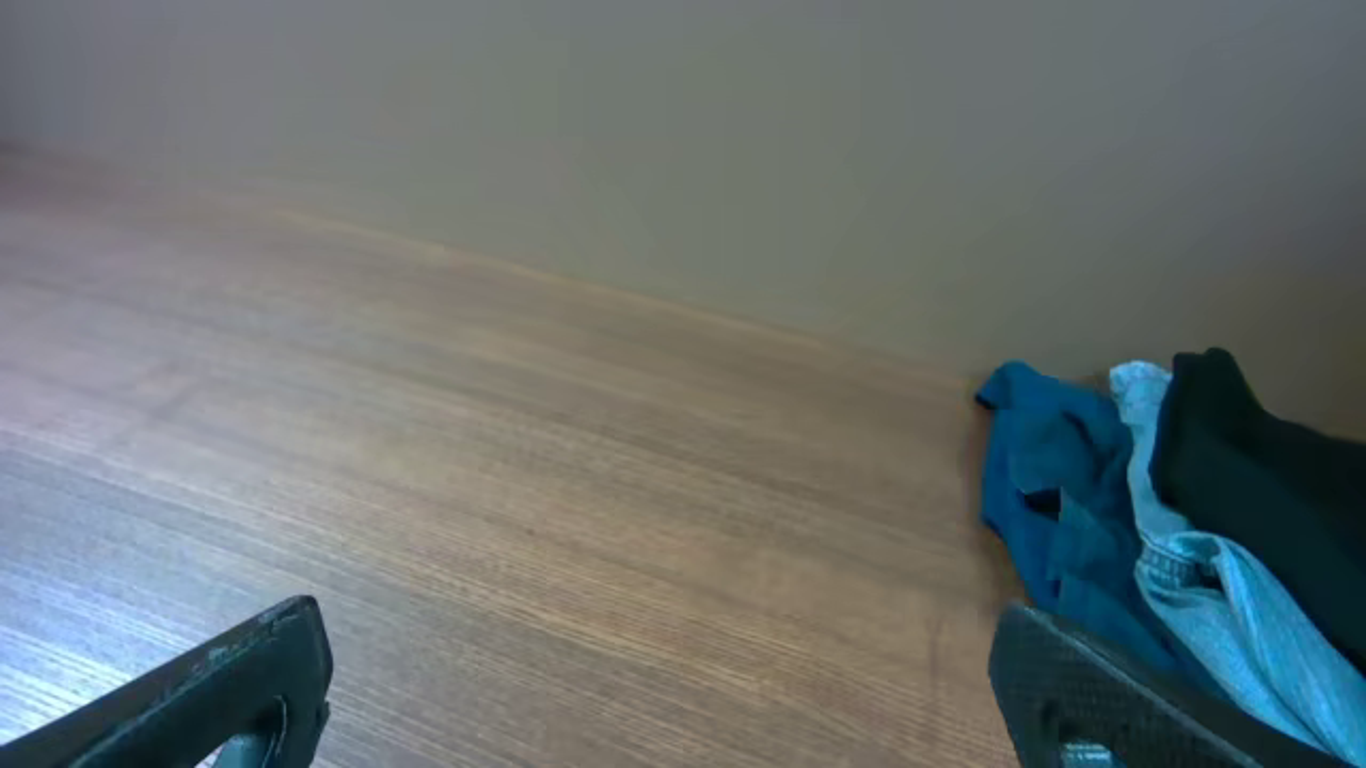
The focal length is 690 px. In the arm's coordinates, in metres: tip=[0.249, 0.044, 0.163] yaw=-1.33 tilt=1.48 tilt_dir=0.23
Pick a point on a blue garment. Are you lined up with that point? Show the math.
Blue garment: pixel (1211, 589)
Where the gripper would land if it went straight down: below the image
Gap right in the image ≈ 0.251 m
Gap up in the image ≈ 0.151 m
Image right, in the arm's axes = (cos(yaw), sin(yaw)) = (cos(-1.33), sin(-1.33)) = (0.238, -0.971)
Image up, in the arm's axes = (-sin(yaw), cos(yaw)) = (0.971, 0.238)
Move = gap right × image right + gap up × image up = 0.251 × (0.238, -0.971) + 0.151 × (0.971, 0.238) = (0.206, -0.208) m
Target = tip + move = (0.249, 0.044) + (0.206, -0.208) = (0.455, -0.164) m
Length of the move = √(0.206² + (-0.208)²) = 0.293 m
Lined up (within 0.02 m)? 0.293 ≥ 0.02, so no
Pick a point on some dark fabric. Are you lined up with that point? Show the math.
Dark fabric: pixel (1260, 478)
Where the gripper would land if it went straight down: below the image
Gap right in the image ≈ 0.340 m
Gap up in the image ≈ 0.241 m
Image right, in the arm's axes = (cos(yaw), sin(yaw)) = (cos(-1.33), sin(-1.33)) = (0.238, -0.971)
Image up, in the arm's axes = (-sin(yaw), cos(yaw)) = (0.971, 0.238)
Move = gap right × image right + gap up × image up = 0.340 × (0.238, -0.971) + 0.241 × (0.971, 0.238) = (0.315, -0.273) m
Target = tip + move = (0.249, 0.044) + (0.315, -0.273) = (0.564, -0.229) m
Length of the move = √(0.315² + (-0.273)²) = 0.417 m
Lined up (within 0.02 m)? 0.417 ≥ 0.02, so no
